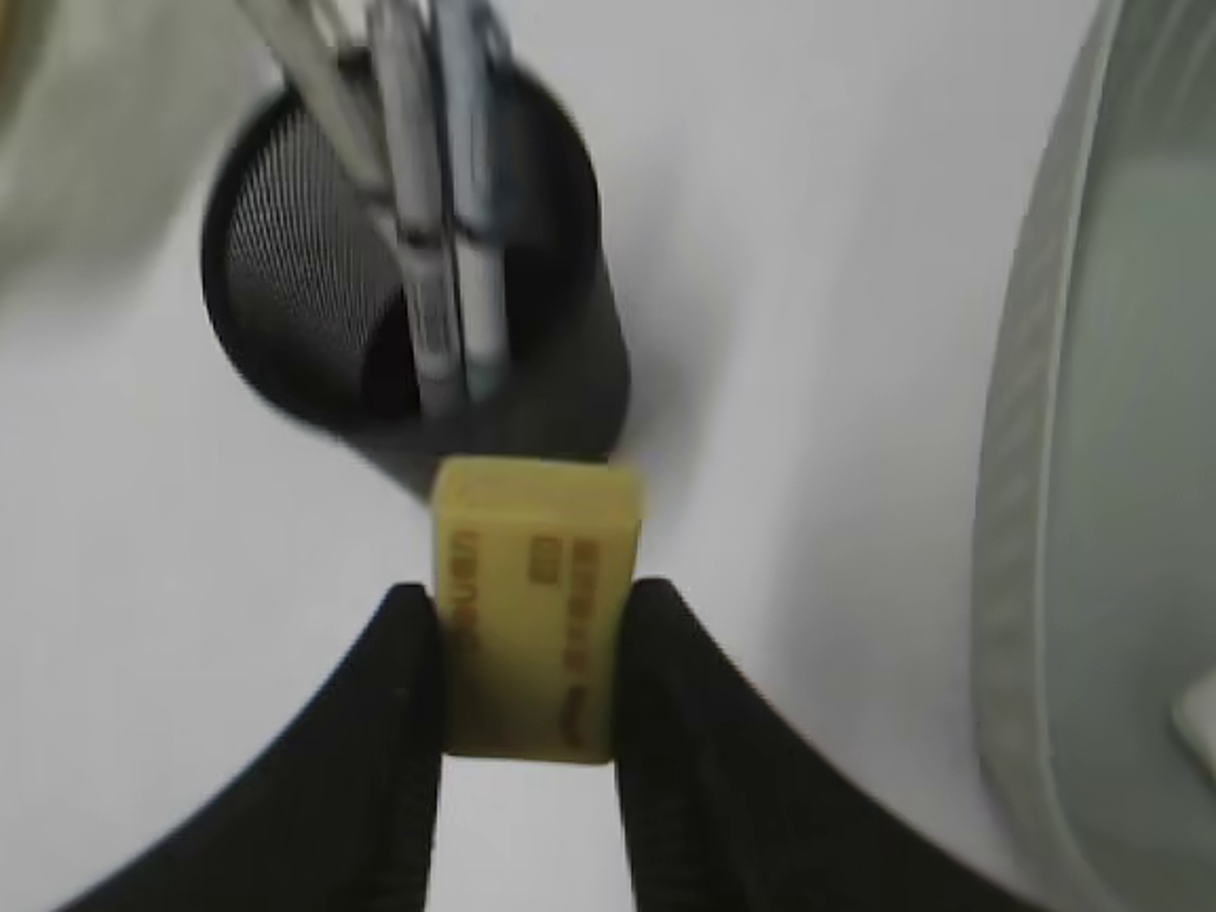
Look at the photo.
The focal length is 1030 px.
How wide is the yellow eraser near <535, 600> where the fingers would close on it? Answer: 1.9 centimeters
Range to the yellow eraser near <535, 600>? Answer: 10.4 centimeters
